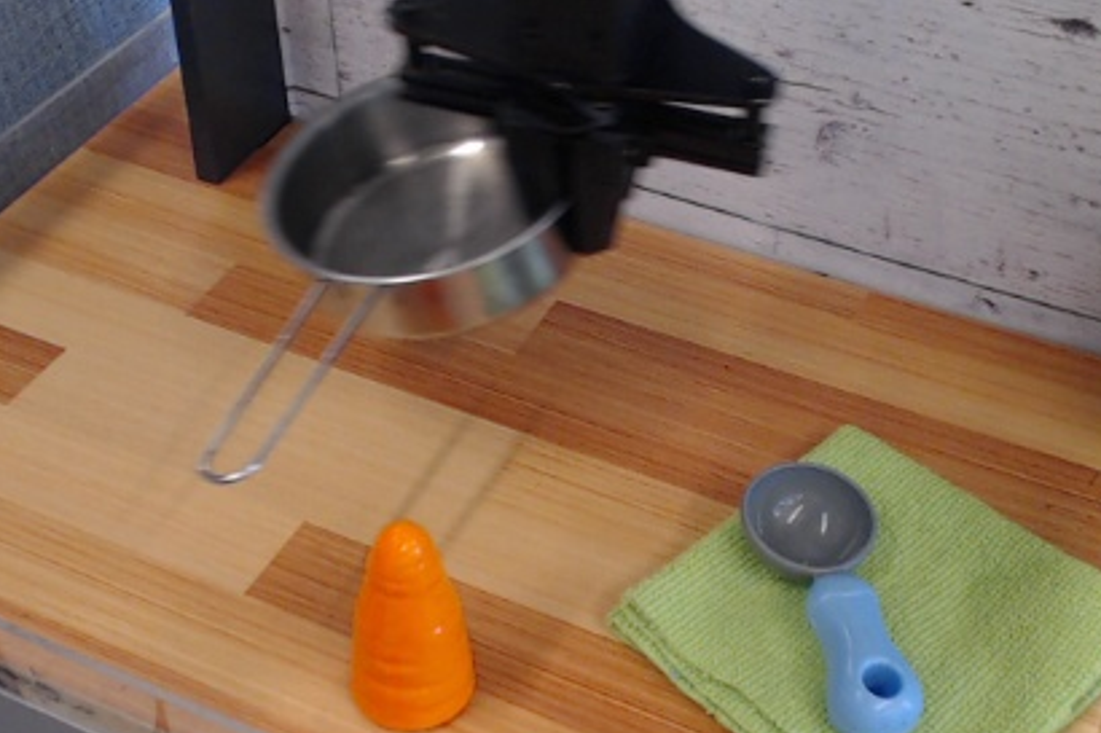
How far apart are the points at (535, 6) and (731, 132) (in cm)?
6.3
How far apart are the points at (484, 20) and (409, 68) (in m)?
0.028
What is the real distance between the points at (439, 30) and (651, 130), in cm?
6.1
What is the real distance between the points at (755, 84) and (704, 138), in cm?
2.2
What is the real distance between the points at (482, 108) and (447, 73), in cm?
1.3
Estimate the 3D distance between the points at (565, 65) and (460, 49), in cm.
3.0
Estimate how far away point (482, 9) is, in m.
0.427
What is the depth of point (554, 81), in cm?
41.4
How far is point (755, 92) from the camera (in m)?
0.409
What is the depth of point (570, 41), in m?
0.404
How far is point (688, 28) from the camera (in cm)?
42.2
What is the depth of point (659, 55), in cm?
41.7
